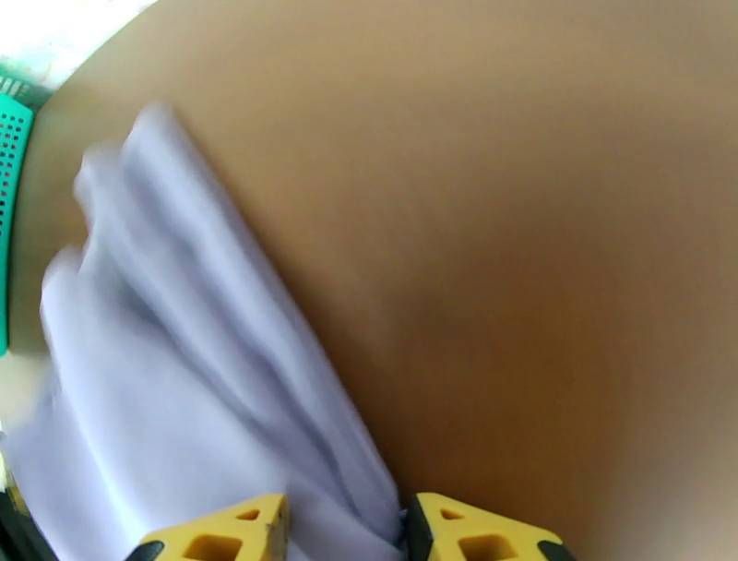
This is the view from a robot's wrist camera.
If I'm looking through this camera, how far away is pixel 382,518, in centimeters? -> approximately 9.2 centimeters
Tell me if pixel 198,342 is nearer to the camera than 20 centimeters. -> yes
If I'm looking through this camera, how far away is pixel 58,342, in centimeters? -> approximately 12.2 centimeters
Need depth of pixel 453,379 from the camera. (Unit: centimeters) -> approximately 8.9 centimeters
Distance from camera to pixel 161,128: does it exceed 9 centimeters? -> yes
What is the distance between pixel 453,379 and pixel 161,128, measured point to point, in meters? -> approximately 0.142 meters
